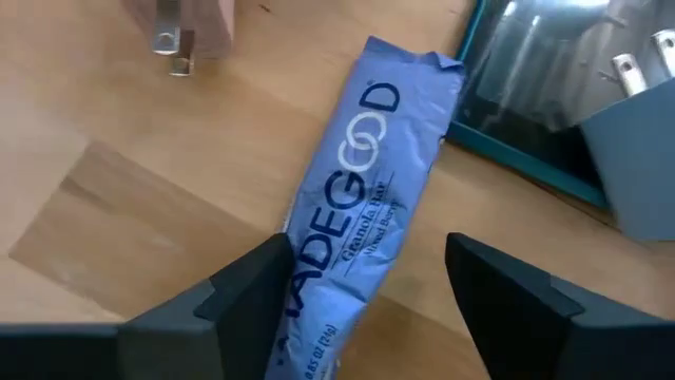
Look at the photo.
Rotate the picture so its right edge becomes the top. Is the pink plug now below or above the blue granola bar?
below
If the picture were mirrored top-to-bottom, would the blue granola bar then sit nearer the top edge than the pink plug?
yes
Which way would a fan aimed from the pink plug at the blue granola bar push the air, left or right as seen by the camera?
right
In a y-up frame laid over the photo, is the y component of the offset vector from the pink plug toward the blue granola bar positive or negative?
negative
